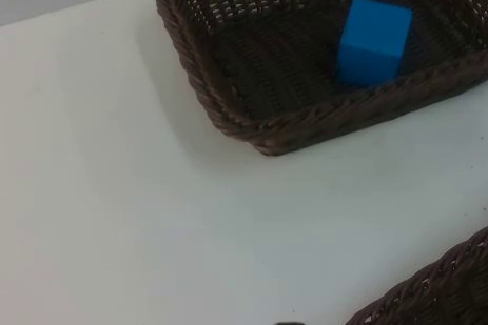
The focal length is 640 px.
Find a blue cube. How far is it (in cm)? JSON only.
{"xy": [377, 25], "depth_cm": 51.2}
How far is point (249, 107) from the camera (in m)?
0.53
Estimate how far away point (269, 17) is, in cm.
58.6
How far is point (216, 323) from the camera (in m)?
0.45
